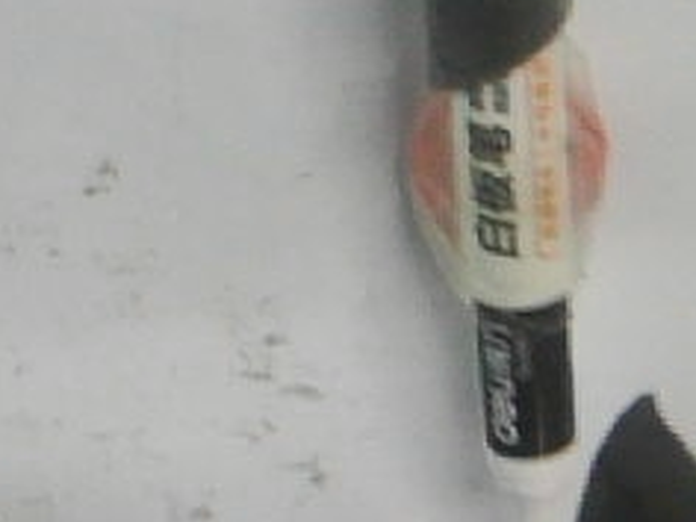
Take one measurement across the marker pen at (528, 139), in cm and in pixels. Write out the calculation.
True size ≈ 2.9 cm
Opposite edges: (407, 143), (605, 137)
Size in pixels = √((605 - 407)² + (143 - 137)²) = 198 px
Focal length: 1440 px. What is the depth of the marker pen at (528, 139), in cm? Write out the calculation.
Depth = focal length · true size / size in pixels = 1440 · 2.9 / 198 = 21.1 cm
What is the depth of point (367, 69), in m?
0.219
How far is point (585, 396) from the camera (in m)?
0.243
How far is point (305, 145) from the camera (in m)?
0.226
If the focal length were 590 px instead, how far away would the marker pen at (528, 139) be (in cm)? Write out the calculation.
Depth = focal length · true size / size in pixels = 590 · 2.9 / 198 = 8.6 cm
